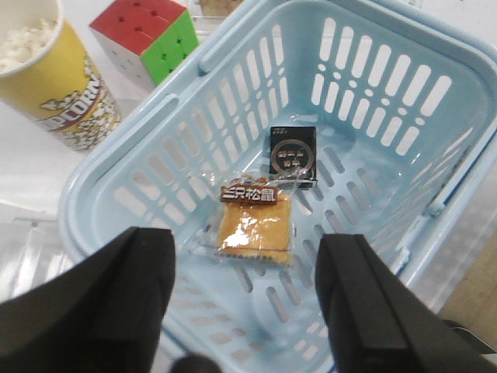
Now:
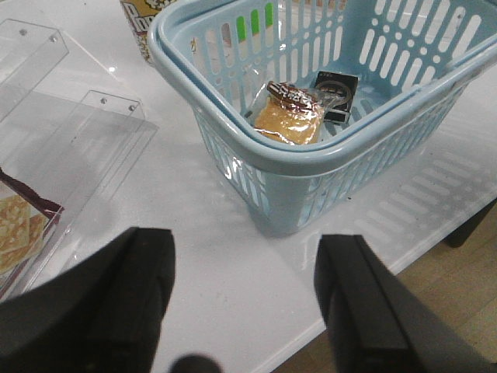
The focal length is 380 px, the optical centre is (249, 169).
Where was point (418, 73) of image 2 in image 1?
[383, 121]
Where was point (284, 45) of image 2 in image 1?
[226, 129]
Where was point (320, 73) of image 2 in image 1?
[272, 130]
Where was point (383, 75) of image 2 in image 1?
[342, 118]
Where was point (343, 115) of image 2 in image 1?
[310, 183]
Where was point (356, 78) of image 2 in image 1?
[313, 129]
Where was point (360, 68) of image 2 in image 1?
[315, 108]
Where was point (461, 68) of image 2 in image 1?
[452, 212]
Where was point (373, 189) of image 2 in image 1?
hidden
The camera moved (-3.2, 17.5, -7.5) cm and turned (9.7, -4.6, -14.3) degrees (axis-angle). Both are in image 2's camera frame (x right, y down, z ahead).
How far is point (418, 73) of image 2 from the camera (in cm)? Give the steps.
Same point in image 1: (383, 121)
Lens distortion: small
Corrected for the turn = (383, 121) rotated by (-9.7, 4.6, 14.3) degrees = (418, 224)
Parallax in y = 224 - 73 = 151 px
Pixels from centre = 224 - 169 = 55 px
Depth = (focal length * move down - pixels from centre * move ahead) / parallax = (380 * 17.5 - 55 * (-7.5)) / 151 = (6650 - (-412.5)) / 151 = 7062.5 / 151 = 46.8 cm
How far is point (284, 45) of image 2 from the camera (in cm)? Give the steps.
Same point in image 1: (226, 129)
Lens distortion: small
Corrected for the turn = (226, 129) rotated by (-9.7, 4.6, 14.3) degrees = (259, 192)
Parallax in y = 192 - 45 = 147 px
Pixels from centre = 192 - 169 = 23 px
Depth = (focal length * move down - pixels from centre * move ahead) / parallax = (380 * 17.5 - 23 * (-7.5)) / 147 = (6650 - (-172.5)) / 147 = 6822.5 / 147 = 46.4 cm
